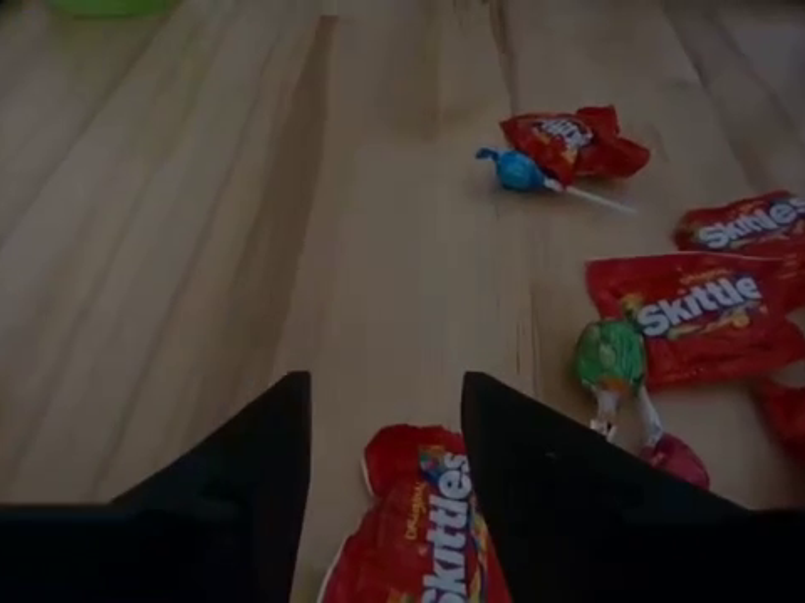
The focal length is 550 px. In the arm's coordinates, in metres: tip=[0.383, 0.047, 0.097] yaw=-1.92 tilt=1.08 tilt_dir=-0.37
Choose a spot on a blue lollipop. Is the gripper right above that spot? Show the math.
Blue lollipop: at (517, 171)
Going straight down, the gripper lands at: (368, 545)
Gap right in the image: about 0.084 m
Gap up in the image: about 0.189 m
Image right, in the arm's axes = (cos(yaw), sin(yaw)) = (cos(-1.92), sin(-1.92)) = (-0.342, -0.940)
Image up, in the arm's axes = (-sin(yaw), cos(yaw)) = (0.940, -0.342)
Move = gap right * image right + gap up * image up = 0.084 * (-0.342, -0.940) + 0.189 * (0.940, -0.342) = (0.149, -0.144) m
Target = tip + move = (0.383, 0.047) + (0.149, -0.144) = (0.532, -0.097) m
Distance to move = sqrt(0.149^2 + (-0.144)^2) = 0.207 m
Lined up (within 0.02 m)? 0.207 >= 0.02, so no
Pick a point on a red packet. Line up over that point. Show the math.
Red packet: at (416, 520)
Going straight down, the gripper lands at: (368, 545)
Gap right in the image: about 0.016 m
Gap up in the image: about 0.007 m
Image right, in the arm's axes = (cos(yaw), sin(yaw)) = (cos(-1.92), sin(-1.92)) = (-0.342, -0.940)
Image up, in the arm's axes = (-sin(yaw), cos(yaw)) = (0.940, -0.342)
Move = gap right * image right + gap up * image up = 0.016 * (-0.342, -0.940) + 0.007 * (0.940, -0.342) = (0.001, -0.017) m
Target = tip + move = (0.383, 0.047) + (0.001, -0.017) = (0.384, 0.030) m
Distance to move = sqrt(0.001^2 + (-0.017)^2) = 0.017 m
Lined up before moving (within 0.02 m)? 0.017 < 0.02, so yes
